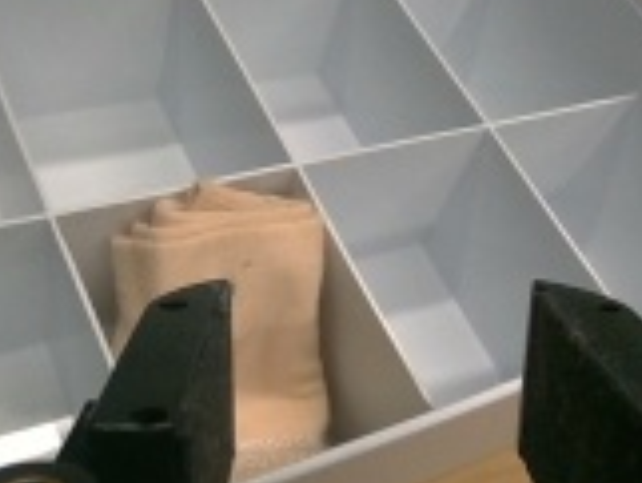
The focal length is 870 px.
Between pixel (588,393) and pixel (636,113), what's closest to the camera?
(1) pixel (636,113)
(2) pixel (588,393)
2

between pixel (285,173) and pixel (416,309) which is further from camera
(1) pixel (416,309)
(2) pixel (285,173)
1

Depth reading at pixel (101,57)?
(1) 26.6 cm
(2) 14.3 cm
1

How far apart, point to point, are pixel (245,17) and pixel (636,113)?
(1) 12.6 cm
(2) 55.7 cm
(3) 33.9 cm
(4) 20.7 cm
1

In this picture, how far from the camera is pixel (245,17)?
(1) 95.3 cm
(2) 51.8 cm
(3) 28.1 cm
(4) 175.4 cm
3

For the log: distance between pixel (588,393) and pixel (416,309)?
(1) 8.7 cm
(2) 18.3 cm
2

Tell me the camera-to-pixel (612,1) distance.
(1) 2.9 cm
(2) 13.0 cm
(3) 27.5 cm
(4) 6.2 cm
3

